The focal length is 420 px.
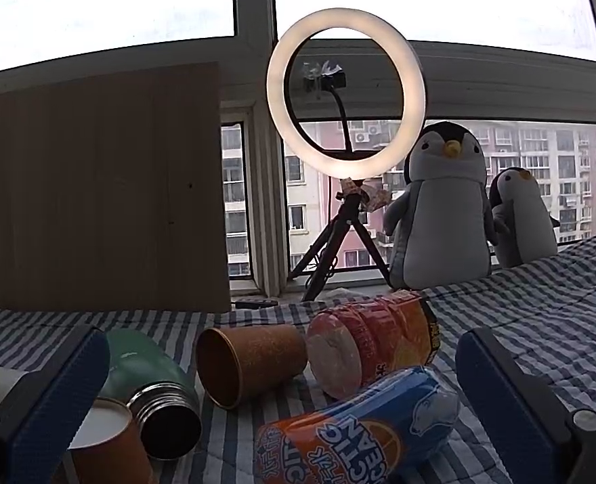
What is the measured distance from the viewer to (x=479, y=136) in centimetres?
78.0

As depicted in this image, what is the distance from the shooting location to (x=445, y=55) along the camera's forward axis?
739mm

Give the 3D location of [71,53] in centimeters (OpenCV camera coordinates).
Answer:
(-43.7, -35.7, 66.0)

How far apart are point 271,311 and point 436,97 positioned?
18.89 inches

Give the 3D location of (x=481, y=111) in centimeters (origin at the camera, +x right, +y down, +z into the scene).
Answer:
(36.4, -24.9, 73.5)

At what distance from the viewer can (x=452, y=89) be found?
27.71 inches

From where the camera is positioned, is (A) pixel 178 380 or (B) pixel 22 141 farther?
(B) pixel 22 141

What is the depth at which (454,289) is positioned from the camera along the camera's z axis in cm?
61.5

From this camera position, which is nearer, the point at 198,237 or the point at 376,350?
the point at 376,350

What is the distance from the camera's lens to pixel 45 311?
61.3 cm

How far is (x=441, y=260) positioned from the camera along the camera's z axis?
662 millimetres

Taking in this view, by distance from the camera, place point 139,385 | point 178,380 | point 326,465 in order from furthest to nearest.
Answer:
point 178,380 → point 139,385 → point 326,465

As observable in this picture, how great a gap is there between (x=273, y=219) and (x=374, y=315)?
1.320 ft

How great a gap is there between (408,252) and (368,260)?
3.58 inches

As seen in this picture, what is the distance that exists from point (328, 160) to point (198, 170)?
202 mm

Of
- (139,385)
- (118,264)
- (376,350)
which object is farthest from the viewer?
(118,264)

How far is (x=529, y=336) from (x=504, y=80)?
528mm

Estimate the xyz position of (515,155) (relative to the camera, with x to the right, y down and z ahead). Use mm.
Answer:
(471, -177, 799)

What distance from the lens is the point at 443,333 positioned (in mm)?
474

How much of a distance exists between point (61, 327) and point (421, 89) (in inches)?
23.53

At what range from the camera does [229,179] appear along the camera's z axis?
722mm

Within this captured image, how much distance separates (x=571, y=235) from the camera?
0.854m
